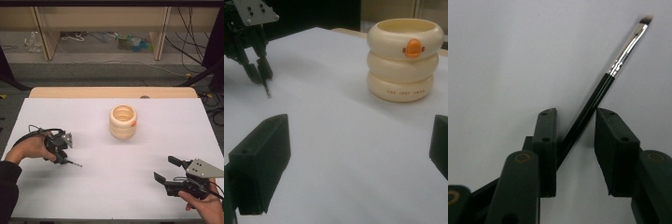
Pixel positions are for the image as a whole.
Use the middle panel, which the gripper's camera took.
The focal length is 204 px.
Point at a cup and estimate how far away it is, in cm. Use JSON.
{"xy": [404, 60], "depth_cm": 26.3}
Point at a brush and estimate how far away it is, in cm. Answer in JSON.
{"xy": [267, 88], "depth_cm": 36.3}
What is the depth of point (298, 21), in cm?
137.0
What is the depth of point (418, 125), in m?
0.262
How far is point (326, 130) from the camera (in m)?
0.267
